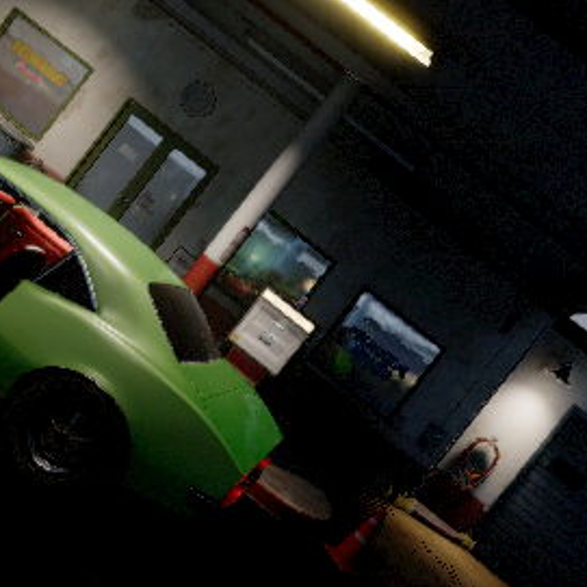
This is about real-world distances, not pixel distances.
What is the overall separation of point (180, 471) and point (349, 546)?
10.8 feet

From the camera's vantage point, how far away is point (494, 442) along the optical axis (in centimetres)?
1178

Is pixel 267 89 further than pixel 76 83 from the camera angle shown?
No

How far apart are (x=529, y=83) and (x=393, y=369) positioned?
6.71 meters

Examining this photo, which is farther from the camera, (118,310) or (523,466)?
(523,466)

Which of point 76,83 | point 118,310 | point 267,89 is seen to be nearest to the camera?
point 118,310

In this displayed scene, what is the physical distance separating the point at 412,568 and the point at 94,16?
10.1 m

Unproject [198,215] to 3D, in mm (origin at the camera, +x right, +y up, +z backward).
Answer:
(-1507, 1252, -11812)

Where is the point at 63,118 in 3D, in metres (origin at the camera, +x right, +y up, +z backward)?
(-3.76, 2.89, -12.23)

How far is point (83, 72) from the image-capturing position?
484 inches

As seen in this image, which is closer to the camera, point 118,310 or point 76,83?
point 118,310

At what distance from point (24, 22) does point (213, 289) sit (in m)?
5.55

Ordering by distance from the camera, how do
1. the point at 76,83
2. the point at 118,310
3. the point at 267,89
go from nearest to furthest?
the point at 118,310 → the point at 267,89 → the point at 76,83

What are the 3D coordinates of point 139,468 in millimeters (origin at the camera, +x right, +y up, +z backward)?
(-943, -1122, -4434)

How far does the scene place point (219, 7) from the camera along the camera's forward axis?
1038cm

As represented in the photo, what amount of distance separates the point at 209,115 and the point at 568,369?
7331 millimetres

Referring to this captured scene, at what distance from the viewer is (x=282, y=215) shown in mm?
11616

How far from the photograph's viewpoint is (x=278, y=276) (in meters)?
11.6

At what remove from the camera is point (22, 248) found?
16.2 ft

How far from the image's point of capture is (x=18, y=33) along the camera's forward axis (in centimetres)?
1248

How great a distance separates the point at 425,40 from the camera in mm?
5615

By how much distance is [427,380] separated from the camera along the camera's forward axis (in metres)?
11.1

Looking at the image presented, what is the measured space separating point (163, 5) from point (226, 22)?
152 cm
